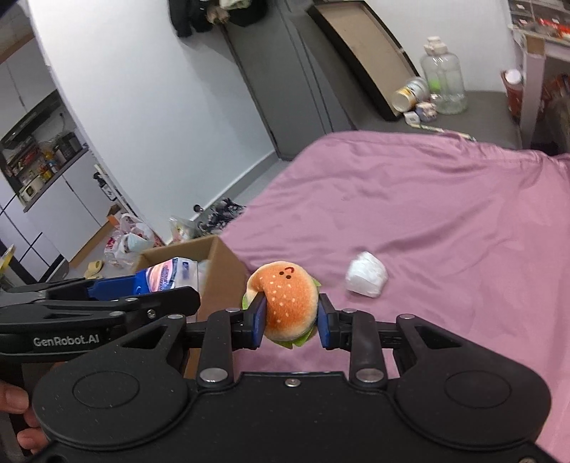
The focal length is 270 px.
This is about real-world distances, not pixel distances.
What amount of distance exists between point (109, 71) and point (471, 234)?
1.47 m

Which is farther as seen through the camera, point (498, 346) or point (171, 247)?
point (171, 247)

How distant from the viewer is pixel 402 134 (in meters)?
0.50

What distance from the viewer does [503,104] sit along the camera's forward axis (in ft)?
1.78

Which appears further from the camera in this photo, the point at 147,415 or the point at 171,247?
the point at 171,247

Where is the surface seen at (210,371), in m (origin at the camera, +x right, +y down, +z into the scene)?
(-0.020, 0.034, 0.057)

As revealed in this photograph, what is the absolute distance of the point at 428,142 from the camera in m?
0.44

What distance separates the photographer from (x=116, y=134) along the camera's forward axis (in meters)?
1.01

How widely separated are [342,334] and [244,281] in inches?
11.30

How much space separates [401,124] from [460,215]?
45.5 centimetres

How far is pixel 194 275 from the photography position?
0.562 ft

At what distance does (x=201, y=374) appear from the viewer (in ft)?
0.18

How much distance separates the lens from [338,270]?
33.9 cm

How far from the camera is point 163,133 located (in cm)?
118.6

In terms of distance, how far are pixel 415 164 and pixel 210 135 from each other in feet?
4.12

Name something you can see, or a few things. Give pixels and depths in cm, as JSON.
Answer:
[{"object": "purple bed", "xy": [445, 199], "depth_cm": 34.6}, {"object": "burger plush", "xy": [289, 303], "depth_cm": 13.1}]

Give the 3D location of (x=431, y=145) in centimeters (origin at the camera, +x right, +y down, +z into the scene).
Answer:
(26.6, -17.1, 43.5)

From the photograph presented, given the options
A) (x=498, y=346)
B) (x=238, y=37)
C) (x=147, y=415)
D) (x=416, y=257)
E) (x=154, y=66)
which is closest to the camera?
(x=147, y=415)
